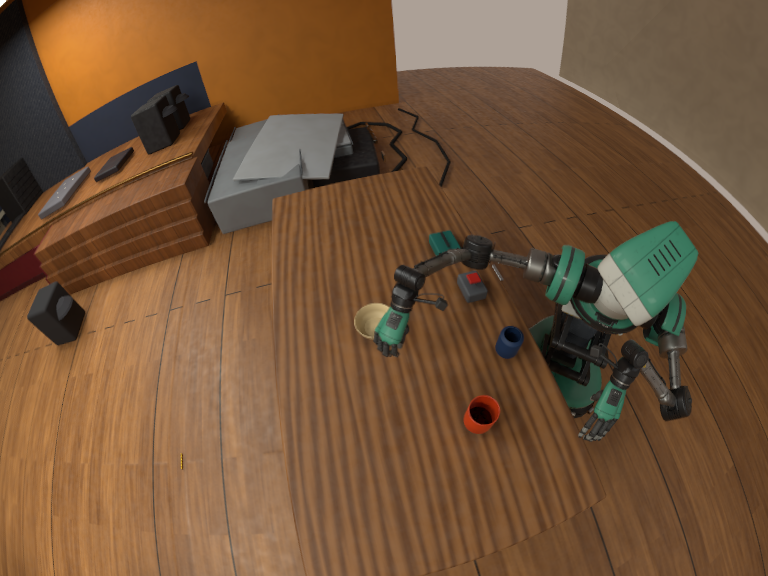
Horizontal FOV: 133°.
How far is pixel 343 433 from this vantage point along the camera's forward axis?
91.4 cm

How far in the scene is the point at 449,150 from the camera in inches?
131.64

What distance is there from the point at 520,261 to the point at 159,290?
272.4 cm

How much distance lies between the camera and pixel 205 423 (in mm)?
1640

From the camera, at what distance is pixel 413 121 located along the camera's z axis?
3.928 m

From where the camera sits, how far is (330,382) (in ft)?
3.362

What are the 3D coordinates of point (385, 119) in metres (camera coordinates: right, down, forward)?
(0.020, -2.261, 4.033)

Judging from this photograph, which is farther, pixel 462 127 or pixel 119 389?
pixel 462 127

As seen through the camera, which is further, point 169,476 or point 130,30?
point 130,30

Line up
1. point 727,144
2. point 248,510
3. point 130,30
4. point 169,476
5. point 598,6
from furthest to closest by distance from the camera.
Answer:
point 598,6 → point 727,144 → point 130,30 → point 169,476 → point 248,510

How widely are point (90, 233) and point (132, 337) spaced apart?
1.237 m

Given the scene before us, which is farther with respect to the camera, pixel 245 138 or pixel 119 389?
pixel 245 138

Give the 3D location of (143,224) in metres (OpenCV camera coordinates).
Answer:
(-2.145, -0.566, 2.361)

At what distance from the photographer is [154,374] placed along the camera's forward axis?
1.857m

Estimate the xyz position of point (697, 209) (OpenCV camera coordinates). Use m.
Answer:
(3.728, -0.933, 2.577)

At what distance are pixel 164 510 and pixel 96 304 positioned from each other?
7.114 ft

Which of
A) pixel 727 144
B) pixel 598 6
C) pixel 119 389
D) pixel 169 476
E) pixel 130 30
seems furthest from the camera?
pixel 598 6

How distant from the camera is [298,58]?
11.758 feet

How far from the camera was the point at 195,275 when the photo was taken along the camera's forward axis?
2430mm

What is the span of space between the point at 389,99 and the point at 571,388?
14.873ft

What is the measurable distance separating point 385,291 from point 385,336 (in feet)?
1.352

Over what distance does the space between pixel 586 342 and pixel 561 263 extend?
2.039 ft

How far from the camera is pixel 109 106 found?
10.068 feet
